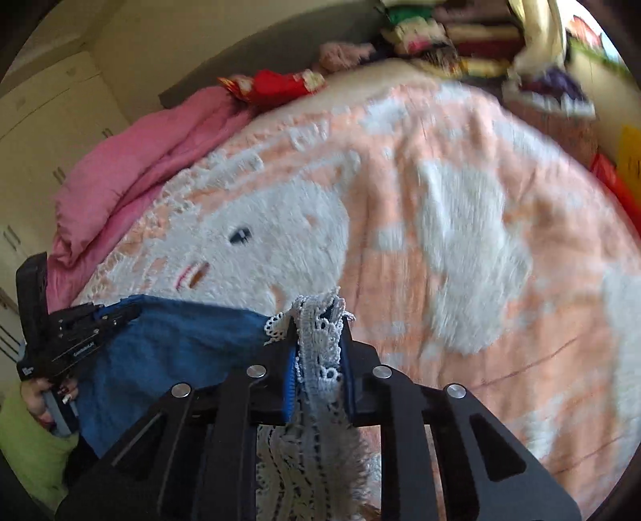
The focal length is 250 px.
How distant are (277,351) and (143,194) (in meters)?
0.824

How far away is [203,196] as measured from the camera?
0.398 metres

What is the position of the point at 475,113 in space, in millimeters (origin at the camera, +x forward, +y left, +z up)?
(264, -240, 228)

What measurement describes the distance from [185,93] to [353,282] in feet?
8.262

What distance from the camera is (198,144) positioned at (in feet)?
2.425

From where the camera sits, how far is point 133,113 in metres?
1.811

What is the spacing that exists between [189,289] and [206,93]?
1034mm

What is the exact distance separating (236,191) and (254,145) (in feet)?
0.724

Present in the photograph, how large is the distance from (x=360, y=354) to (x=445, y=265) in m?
0.094

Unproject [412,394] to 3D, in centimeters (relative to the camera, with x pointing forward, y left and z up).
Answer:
(6.3, -2.9, -4.0)

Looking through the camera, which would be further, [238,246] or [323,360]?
[238,246]

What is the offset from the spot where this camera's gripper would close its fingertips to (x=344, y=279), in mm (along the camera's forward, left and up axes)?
(39, -17, 26)

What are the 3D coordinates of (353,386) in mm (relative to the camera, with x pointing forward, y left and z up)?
(72, -11, -39)

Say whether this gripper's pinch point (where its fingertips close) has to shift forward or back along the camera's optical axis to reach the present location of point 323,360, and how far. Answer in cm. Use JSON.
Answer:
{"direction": "back", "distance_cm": 3.8}

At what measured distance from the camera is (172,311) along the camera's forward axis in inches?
7.72

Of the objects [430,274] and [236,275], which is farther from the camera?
[236,275]

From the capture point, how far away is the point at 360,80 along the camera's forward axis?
757mm

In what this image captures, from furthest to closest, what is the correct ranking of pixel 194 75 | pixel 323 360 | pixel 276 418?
pixel 194 75, pixel 323 360, pixel 276 418

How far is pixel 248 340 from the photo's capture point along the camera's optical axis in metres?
0.146

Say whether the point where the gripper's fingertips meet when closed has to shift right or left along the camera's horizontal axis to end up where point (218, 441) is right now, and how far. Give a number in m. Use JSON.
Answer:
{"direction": "left", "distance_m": 0.025}

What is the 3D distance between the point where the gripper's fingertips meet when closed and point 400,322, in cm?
4.8

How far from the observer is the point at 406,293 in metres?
0.144

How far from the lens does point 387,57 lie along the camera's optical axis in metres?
1.069

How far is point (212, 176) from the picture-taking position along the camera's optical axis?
0.461 metres

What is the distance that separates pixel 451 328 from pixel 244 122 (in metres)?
1.035

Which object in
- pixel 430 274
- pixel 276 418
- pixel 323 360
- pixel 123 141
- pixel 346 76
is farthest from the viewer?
pixel 346 76

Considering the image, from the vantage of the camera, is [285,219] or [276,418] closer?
[276,418]
